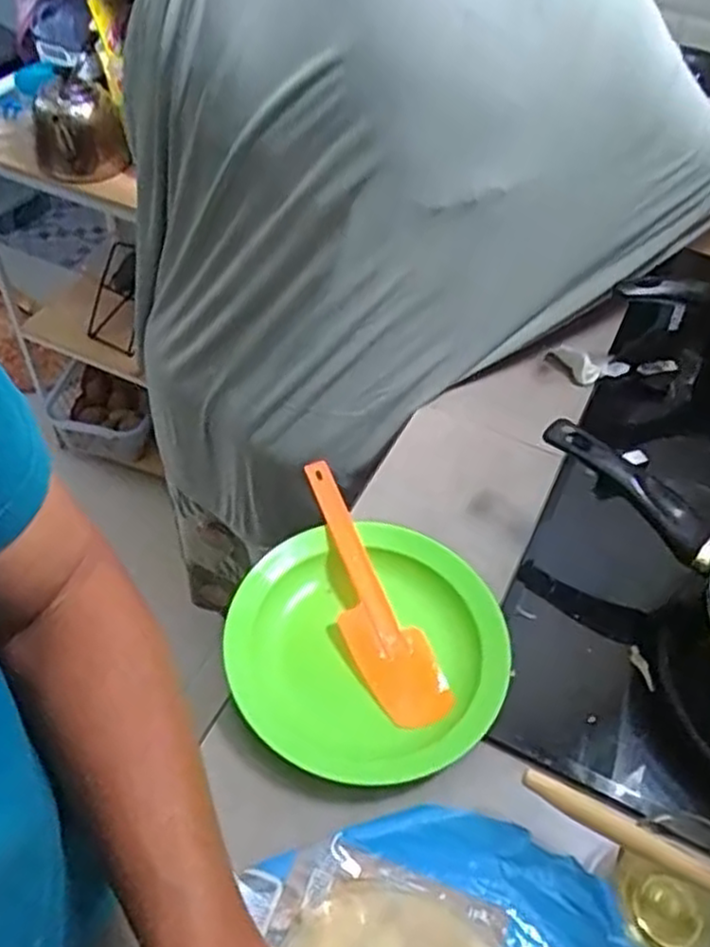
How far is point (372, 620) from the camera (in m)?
0.573
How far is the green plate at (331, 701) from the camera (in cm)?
55.1
